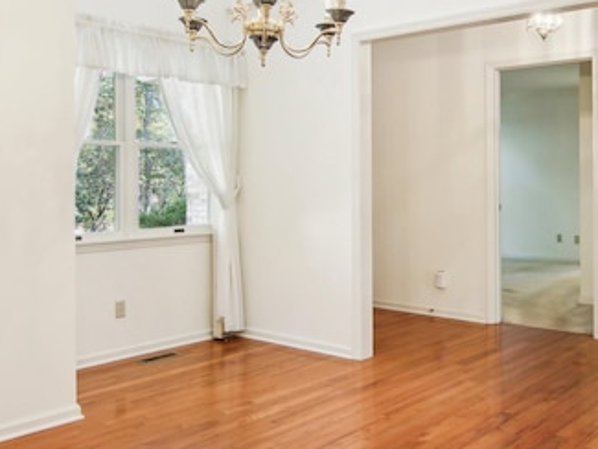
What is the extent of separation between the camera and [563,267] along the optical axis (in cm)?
898

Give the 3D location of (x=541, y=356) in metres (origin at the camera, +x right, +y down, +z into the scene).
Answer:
(1.76, 0.96, 4.55)

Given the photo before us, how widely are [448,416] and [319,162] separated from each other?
7.08 feet

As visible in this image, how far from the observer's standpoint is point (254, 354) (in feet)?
16.5

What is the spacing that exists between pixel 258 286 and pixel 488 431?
2597 millimetres

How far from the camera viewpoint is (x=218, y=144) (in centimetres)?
534

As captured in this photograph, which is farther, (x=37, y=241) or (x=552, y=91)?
(x=552, y=91)

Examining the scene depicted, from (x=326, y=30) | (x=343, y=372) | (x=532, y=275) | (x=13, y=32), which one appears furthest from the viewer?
(x=532, y=275)

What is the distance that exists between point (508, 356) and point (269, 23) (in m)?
3.06

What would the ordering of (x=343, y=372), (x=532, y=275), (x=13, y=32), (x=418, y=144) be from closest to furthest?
1. (x=13, y=32)
2. (x=343, y=372)
3. (x=418, y=144)
4. (x=532, y=275)

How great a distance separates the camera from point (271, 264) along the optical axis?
17.5ft

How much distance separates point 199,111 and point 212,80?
0.27m

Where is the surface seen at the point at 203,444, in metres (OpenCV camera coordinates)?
(-0.45, 1.07, 3.34)

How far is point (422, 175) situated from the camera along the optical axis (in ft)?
20.2

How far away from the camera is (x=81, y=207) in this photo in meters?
4.92

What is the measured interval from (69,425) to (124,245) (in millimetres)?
1585

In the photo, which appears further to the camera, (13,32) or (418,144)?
(418,144)

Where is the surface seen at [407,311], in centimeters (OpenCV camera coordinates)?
(108, 86, 634)

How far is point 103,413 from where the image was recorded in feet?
12.8

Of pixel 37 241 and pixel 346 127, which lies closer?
pixel 37 241

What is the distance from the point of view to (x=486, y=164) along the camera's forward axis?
564 centimetres

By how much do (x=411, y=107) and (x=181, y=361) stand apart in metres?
3.16

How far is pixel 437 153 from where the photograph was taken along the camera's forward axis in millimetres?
6008
